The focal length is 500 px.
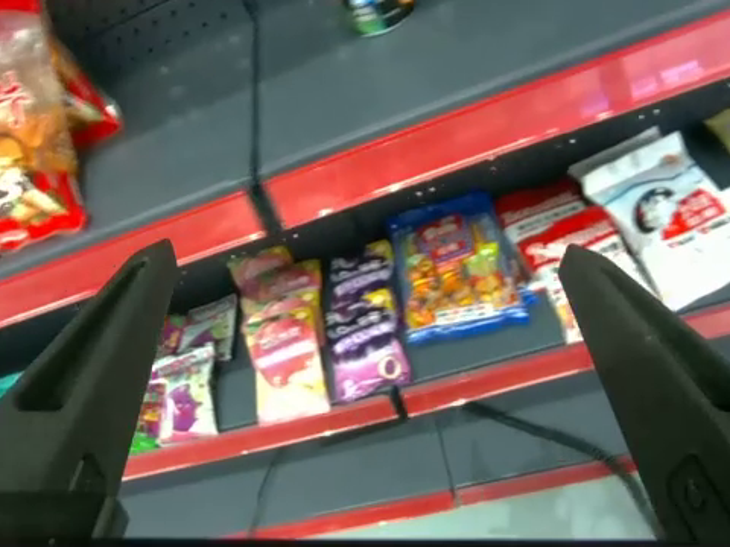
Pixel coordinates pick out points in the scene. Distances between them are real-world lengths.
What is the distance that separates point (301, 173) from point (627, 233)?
19.92 inches

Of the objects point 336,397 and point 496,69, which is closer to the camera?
point 496,69

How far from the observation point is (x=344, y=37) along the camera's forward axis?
1.532ft

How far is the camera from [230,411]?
757mm

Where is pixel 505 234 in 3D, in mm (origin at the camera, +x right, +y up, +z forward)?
(209, 57, 768)

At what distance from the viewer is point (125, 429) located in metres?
0.093

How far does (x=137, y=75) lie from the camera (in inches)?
23.12

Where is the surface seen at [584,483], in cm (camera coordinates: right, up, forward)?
(41.7, -40.2, 97.4)

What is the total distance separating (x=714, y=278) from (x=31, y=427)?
74.7 centimetres

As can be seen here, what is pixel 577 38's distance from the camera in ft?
1.139

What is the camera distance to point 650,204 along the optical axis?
0.688m

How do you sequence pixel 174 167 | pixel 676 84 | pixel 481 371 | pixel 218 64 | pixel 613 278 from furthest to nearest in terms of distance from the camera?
pixel 481 371 → pixel 218 64 → pixel 174 167 → pixel 676 84 → pixel 613 278

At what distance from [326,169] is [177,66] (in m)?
0.311

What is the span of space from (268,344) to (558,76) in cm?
55.7

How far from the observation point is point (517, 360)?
2.199 ft

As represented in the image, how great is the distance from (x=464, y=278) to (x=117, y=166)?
46.9cm

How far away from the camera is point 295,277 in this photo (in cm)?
84.6

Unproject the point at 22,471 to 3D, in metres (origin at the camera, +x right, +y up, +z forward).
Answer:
(-0.047, -0.027, 0.065)

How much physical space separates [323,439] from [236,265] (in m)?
0.454

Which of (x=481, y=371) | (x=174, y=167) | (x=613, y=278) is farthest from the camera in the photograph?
(x=481, y=371)

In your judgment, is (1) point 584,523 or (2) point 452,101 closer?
(2) point 452,101

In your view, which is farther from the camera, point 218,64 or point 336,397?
point 336,397

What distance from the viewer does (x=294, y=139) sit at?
0.392 metres
